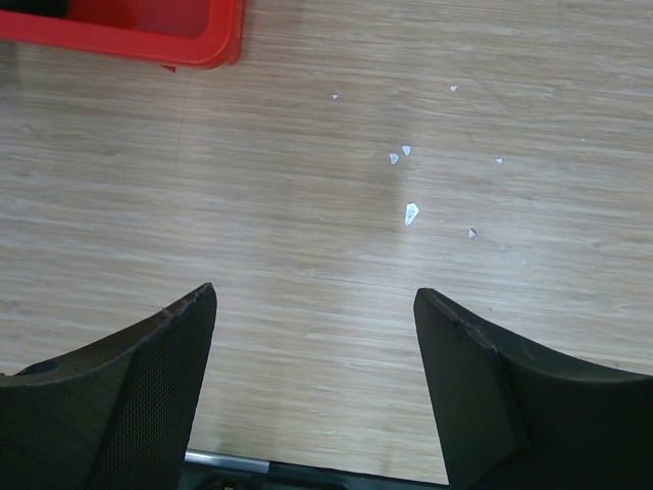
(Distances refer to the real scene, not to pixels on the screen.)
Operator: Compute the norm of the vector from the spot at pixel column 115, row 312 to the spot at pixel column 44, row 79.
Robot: Around 18.3cm.
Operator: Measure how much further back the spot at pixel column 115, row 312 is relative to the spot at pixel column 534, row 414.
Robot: Around 25.2cm, I think.
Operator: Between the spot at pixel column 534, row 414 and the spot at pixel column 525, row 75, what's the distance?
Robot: Around 26.5cm, point to point.
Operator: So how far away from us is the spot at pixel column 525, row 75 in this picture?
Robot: I'd say 26.8cm.
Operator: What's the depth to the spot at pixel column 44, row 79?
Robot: About 29.0cm.
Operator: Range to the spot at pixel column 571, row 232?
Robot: About 28.6cm from the camera.
